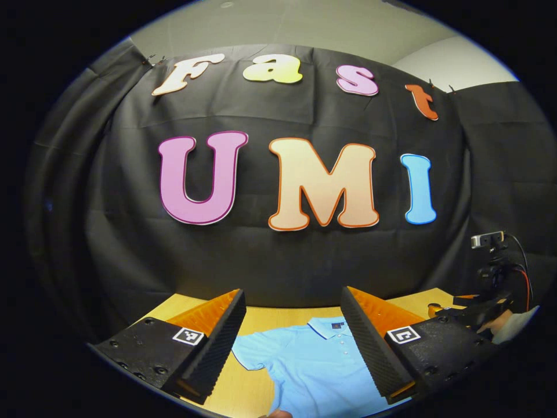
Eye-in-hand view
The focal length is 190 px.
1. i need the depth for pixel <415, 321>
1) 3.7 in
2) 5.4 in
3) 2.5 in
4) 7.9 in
3
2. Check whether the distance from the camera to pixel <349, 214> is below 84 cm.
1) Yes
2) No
1
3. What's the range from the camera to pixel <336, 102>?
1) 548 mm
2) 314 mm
1
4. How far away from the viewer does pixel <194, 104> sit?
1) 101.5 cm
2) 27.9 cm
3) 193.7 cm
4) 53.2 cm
4
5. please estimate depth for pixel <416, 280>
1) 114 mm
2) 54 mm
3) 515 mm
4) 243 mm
3
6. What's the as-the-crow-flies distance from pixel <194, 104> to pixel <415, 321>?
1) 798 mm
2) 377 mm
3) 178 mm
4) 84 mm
1
